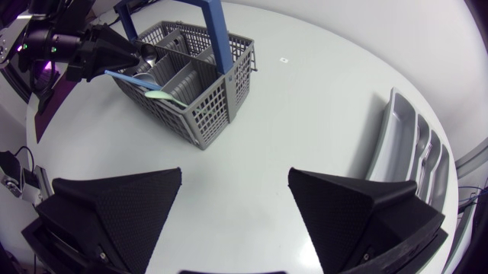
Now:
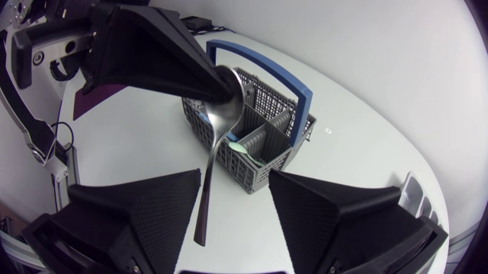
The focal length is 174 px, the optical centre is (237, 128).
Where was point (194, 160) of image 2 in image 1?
[143, 130]
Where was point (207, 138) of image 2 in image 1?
[143, 102]
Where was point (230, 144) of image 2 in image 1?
[147, 93]
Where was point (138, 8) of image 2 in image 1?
moved
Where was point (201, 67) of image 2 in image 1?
moved
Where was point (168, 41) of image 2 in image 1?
moved
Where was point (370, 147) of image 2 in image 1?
[338, 69]
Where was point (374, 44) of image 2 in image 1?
out of view
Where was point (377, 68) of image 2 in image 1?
out of view
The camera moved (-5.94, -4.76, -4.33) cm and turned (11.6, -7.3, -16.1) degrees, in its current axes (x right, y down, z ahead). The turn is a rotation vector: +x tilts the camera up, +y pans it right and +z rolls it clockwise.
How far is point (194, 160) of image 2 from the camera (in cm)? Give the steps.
Same point in image 1: (143, 130)
Lens distortion: too large to triangulate
Estimated depth ≈ 36.1 cm
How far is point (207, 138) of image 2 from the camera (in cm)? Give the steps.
Same point in image 1: (143, 102)
Lens distortion: too large to triangulate
Estimated depth ≈ 31.8 cm
